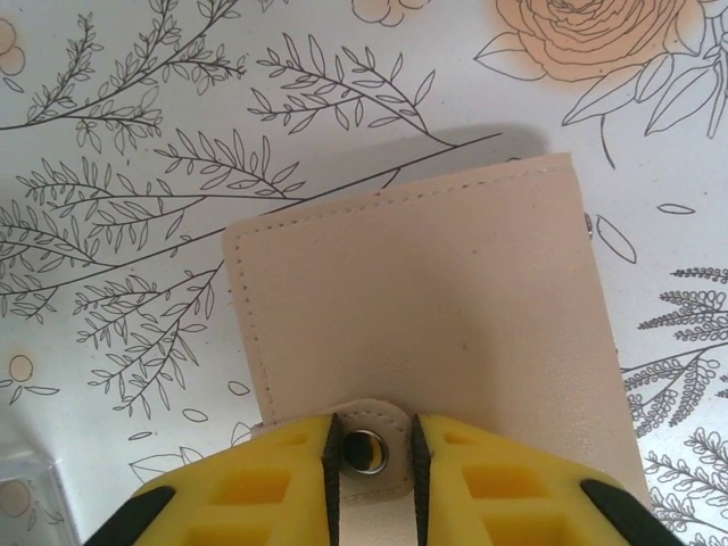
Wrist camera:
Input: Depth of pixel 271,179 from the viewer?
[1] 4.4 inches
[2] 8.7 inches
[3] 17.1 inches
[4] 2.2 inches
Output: [1] 4.4 inches
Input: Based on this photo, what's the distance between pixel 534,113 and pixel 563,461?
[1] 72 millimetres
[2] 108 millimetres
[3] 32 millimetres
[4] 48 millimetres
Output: [1] 72 millimetres
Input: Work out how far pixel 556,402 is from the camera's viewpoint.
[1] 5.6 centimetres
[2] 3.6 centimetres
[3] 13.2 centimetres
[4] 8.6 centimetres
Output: [4] 8.6 centimetres
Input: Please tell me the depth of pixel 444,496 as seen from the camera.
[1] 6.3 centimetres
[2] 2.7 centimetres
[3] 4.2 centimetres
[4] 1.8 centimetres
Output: [1] 6.3 centimetres
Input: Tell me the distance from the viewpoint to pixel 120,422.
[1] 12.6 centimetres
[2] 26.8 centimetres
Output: [1] 12.6 centimetres
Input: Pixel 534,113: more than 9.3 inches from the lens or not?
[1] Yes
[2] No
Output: [2] No
